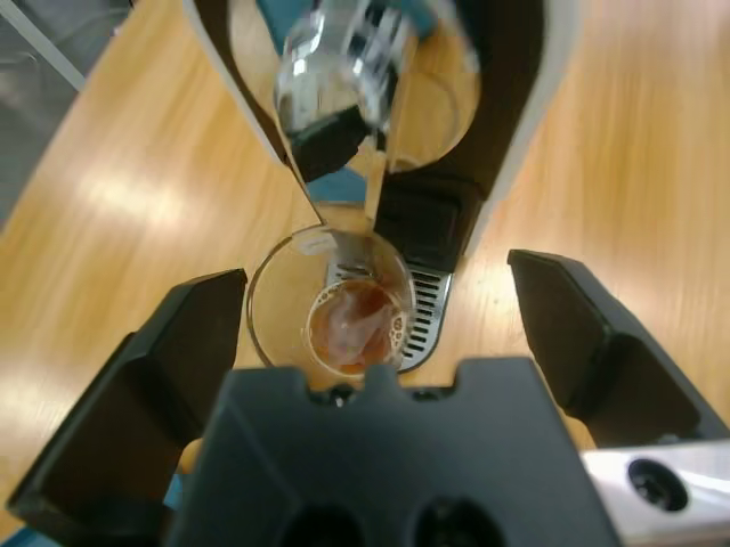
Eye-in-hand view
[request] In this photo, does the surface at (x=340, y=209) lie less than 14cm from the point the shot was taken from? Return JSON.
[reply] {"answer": true}
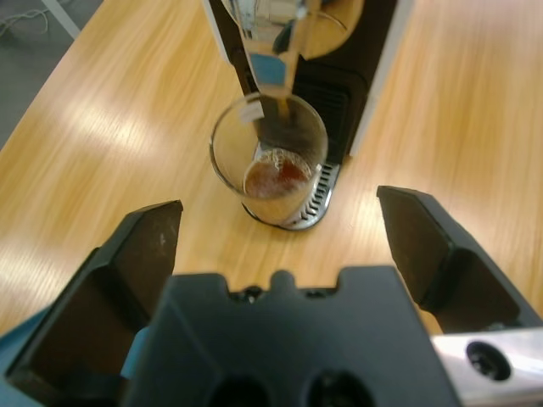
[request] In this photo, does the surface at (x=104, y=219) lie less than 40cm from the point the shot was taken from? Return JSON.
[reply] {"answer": true}
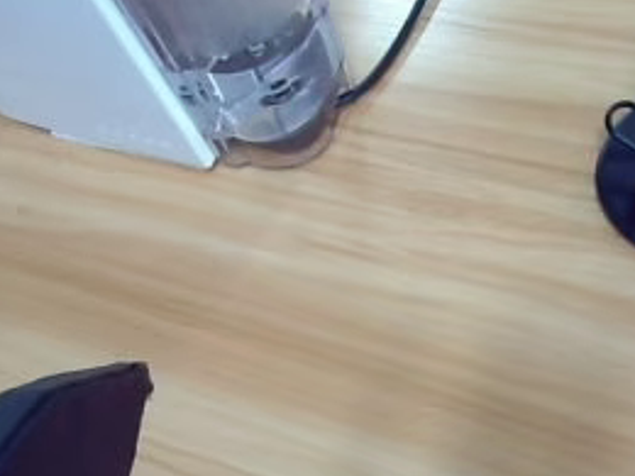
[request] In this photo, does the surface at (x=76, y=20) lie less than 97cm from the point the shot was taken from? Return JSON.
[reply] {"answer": true}
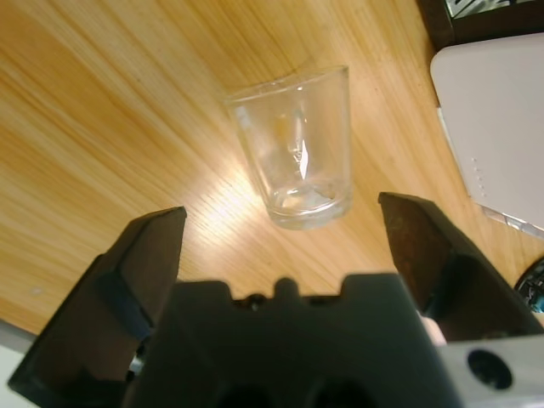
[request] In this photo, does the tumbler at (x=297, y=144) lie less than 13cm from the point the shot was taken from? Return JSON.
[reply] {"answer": false}
